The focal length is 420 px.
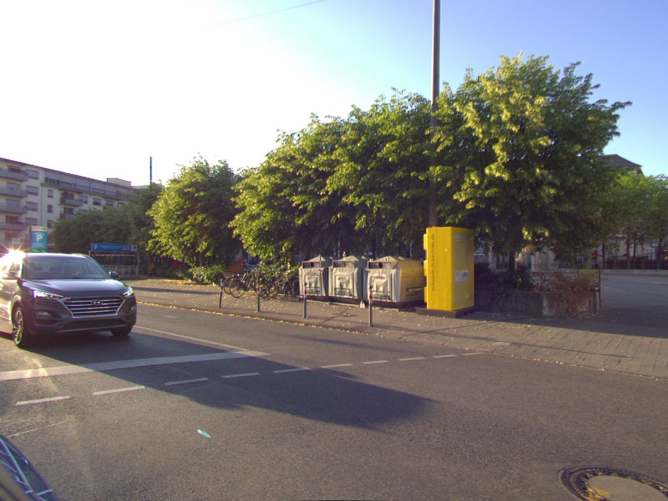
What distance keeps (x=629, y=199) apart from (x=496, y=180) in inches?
208

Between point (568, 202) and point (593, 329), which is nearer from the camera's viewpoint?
point (593, 329)

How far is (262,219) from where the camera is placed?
1870 cm

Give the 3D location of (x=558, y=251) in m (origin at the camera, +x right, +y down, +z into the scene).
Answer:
(6.68, 0.04, 12.28)

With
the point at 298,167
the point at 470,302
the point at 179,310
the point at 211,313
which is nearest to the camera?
the point at 470,302

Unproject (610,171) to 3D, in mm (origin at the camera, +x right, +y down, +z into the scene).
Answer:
(7132, -1972, 10630)

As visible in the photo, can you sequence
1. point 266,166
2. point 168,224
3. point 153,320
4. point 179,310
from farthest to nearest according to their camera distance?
point 168,224 > point 266,166 > point 179,310 > point 153,320

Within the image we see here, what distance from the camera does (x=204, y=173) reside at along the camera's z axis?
26376 mm

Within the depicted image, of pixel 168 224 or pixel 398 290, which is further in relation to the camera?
pixel 168 224

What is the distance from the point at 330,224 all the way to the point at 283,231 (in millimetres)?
4417

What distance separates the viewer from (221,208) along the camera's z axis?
29.9m

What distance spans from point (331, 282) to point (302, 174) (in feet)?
15.6

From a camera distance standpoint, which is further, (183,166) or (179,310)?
(183,166)

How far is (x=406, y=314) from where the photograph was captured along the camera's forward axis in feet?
41.3

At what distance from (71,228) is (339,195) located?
47.2 metres

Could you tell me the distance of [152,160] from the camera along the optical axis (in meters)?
38.5

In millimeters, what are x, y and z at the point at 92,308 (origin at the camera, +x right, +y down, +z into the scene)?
(-4475, 1045, 7798)

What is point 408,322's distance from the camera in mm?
11019

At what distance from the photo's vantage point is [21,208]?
7399 centimetres

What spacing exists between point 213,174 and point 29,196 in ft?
216

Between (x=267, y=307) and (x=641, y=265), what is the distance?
75264 millimetres

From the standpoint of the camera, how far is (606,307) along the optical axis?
1209 centimetres

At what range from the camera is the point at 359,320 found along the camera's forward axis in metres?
11.4
